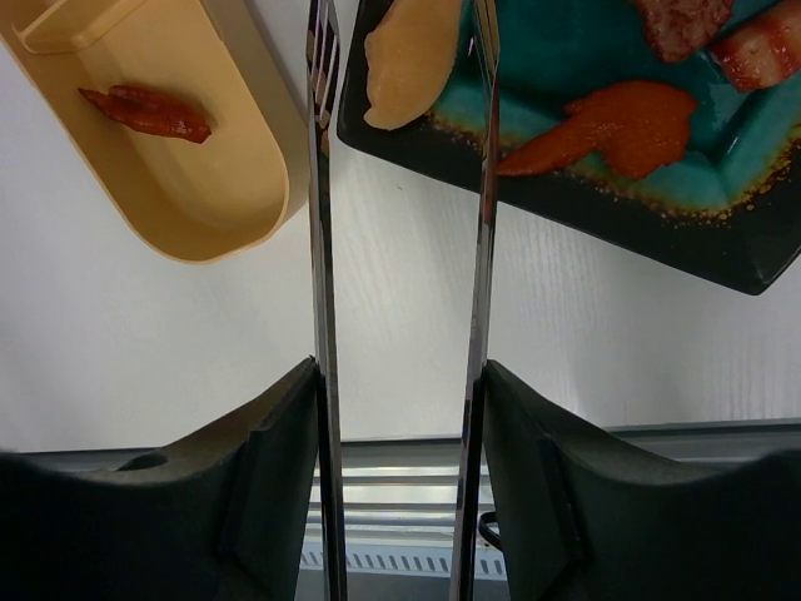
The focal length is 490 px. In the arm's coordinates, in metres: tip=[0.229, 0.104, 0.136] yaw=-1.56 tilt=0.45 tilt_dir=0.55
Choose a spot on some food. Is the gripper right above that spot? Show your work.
Food: pixel (148, 112)
Spot straight below the gripper: (461, 230)
Offset right in the image ≈ -0.155 m
Offset up in the image ≈ 0.060 m
Image right, in the arm's axes = (cos(yaw), sin(yaw)) = (cos(-1.56), sin(-1.56)) = (0.011, -1.000)
Image up, in the arm's axes = (-sin(yaw), cos(yaw)) = (1.000, 0.011)
Move = offset right × image right + offset up × image up = -0.155 × (0.011, -1.000) + 0.060 × (1.000, 0.011) = (0.058, 0.156) m
Target = tip + move = (0.229, 0.104) + (0.058, 0.156) = (0.287, 0.260) m
Distance to move = √(0.058² + 0.156²) = 0.166 m
Lined up (within 0.02 m)? 0.166 ≥ 0.02, so no
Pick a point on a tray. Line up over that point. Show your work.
Tray: pixel (213, 199)
Spot straight below the gripper: (461, 230)
Offset right in the image ≈ -0.141 m
Offset up in the image ≈ 0.011 m
Image right, in the arm's axes = (cos(yaw), sin(yaw)) = (cos(-1.56), sin(-1.56)) = (0.011, -1.000)
Image up, in the arm's axes = (-sin(yaw), cos(yaw)) = (1.000, 0.011)
Move = offset right × image right + offset up × image up = -0.141 × (0.011, -1.000) + 0.011 × (1.000, 0.011) = (0.009, 0.141) m
Target = tip + move = (0.229, 0.104) + (0.009, 0.141) = (0.238, 0.245) m
Distance to move = √(0.009² + 0.141²) = 0.141 m
Lined up before the move (within 0.02 m)? 0.141 ≥ 0.02, so no
